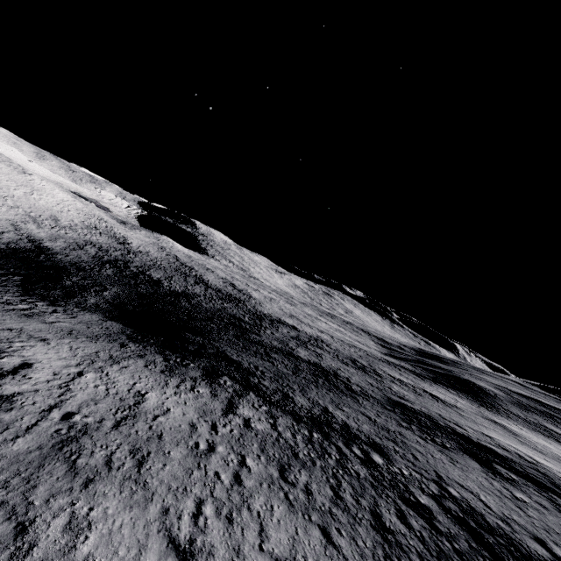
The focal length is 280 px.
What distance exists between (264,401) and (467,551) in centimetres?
1400

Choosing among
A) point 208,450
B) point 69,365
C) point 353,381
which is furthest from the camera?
point 353,381

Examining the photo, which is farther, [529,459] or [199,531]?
[529,459]

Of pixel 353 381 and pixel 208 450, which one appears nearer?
pixel 208 450

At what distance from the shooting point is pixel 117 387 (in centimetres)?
1717

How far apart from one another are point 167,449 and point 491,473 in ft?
78.7

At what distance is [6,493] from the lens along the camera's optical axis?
800cm

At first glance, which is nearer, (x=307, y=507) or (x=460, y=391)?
(x=307, y=507)

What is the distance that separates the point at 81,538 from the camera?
749 cm

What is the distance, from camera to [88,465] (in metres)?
10.0

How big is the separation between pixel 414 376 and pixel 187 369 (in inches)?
2119

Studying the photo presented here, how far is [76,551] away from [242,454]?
25.9 ft

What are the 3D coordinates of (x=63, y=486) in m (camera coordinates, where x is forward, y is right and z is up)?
(8.88, -6.87, -6.51)

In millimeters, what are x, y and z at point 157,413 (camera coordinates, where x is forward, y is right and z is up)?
(15414, -6768, -7298)

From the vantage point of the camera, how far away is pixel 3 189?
71.9 meters

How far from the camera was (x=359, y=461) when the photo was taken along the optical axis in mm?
17406

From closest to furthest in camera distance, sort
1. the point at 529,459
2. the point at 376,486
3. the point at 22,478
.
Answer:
1. the point at 22,478
2. the point at 376,486
3. the point at 529,459

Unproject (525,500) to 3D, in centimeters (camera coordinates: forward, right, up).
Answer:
(1869, 1632, -1463)

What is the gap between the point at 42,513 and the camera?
7801mm

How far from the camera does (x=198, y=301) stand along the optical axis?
6194 cm

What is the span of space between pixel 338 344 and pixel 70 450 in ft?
207

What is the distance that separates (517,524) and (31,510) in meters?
22.6

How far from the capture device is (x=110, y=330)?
3138cm
